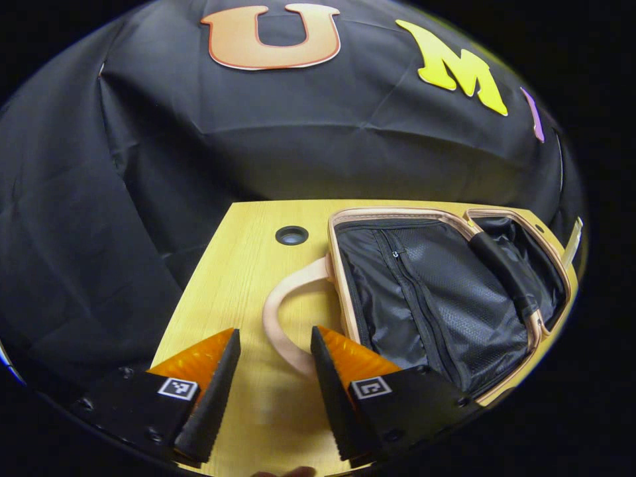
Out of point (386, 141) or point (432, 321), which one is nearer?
point (432, 321)

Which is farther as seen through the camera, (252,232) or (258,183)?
(258,183)

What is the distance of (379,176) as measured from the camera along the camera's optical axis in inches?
15.82

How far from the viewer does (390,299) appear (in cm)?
17.7

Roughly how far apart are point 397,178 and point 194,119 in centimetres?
42.0

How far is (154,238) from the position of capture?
392 mm

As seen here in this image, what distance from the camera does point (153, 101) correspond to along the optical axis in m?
0.22

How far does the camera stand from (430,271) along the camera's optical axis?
0.684ft

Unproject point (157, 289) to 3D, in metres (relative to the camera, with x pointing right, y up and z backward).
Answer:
(-0.364, -0.137, -0.366)

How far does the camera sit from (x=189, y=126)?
282 mm

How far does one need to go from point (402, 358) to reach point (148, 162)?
1.720 ft

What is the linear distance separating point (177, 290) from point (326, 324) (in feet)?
1.40

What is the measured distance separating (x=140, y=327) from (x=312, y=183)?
55.1 centimetres

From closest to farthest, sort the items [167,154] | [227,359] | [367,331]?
[227,359], [367,331], [167,154]

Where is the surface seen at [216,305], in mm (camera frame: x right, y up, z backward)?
(-101, -79, -187)

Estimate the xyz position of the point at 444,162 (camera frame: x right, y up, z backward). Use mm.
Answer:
(295, 189, -383)

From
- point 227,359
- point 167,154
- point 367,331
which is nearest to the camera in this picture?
point 227,359

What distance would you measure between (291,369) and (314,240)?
0.20m

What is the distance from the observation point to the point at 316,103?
29.9 cm

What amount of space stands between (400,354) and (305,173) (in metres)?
0.36

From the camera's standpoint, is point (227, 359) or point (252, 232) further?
point (252, 232)

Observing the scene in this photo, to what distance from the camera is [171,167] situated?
32.9cm

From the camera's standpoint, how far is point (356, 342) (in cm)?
11.9
